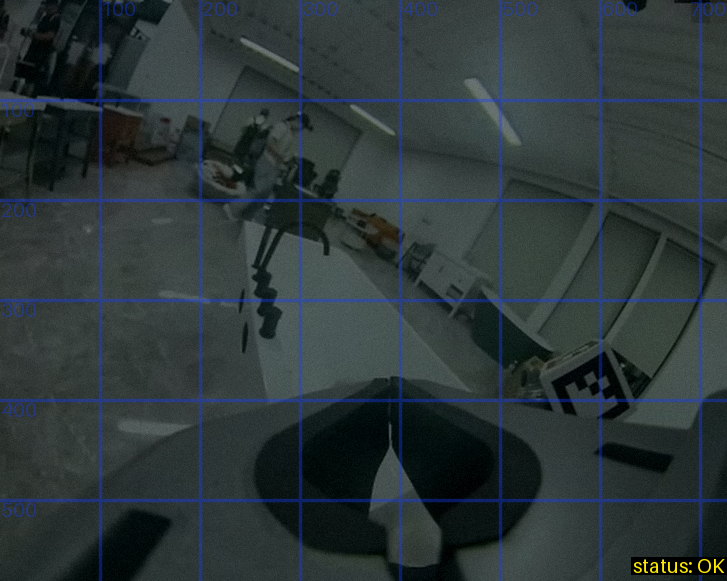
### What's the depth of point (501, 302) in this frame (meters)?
3.04 meters

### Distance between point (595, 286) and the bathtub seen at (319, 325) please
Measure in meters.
3.47 meters

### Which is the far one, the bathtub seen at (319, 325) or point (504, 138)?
Point (504, 138)

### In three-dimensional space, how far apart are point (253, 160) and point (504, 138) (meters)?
3.64 meters

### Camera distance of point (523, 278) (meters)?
3.15 meters

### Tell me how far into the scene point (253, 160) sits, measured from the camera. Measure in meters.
2.56 meters

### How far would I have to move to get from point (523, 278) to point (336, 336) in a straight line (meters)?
3.16 meters

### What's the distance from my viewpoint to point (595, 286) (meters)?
2.31 meters

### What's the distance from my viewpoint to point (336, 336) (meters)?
1.44 meters

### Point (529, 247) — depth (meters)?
3.11 meters

